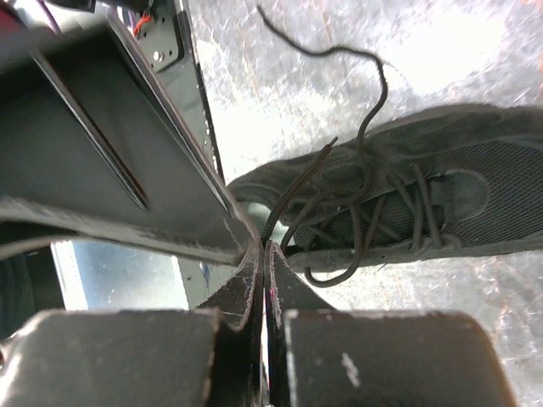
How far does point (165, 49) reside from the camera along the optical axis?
400mm

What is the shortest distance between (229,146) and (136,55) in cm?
28.1

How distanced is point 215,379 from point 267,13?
0.347 m

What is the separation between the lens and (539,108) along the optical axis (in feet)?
0.688

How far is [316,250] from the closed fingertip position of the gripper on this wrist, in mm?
65

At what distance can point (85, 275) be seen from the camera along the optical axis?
66.1 cm

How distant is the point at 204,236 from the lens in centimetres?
10.7

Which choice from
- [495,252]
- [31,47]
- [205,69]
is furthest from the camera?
[205,69]

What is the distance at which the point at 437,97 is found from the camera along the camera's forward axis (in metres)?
0.243

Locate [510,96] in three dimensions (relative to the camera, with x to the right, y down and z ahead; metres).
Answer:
(0.159, -0.072, 0.217)

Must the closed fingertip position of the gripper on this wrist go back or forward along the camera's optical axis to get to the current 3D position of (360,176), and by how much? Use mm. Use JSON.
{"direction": "forward", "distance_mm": 58}

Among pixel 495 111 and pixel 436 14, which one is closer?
pixel 495 111

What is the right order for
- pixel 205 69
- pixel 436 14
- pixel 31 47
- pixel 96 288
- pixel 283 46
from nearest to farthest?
pixel 31 47 → pixel 436 14 → pixel 283 46 → pixel 205 69 → pixel 96 288

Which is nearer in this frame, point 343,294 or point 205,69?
point 343,294

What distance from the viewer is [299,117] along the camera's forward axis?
0.316m

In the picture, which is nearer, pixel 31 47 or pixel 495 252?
pixel 31 47

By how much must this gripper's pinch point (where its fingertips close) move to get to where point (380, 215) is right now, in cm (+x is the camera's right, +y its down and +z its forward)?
(6.7, -1.4, 4.5)

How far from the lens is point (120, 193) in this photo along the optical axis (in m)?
0.101

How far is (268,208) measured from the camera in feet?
0.771

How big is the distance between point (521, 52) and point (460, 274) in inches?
6.21

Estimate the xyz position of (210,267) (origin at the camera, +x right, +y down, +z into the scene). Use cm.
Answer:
(-7.6, 8.2, 42.9)

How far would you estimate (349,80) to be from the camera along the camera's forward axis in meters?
0.281

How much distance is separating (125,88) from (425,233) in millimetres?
168

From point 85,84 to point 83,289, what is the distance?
0.694 m

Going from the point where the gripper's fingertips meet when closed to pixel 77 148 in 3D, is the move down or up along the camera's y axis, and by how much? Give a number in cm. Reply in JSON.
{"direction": "up", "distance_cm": 3.7}

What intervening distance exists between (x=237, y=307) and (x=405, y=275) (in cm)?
23.7

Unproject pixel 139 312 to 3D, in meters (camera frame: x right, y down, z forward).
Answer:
(-0.014, 0.011, 0.035)
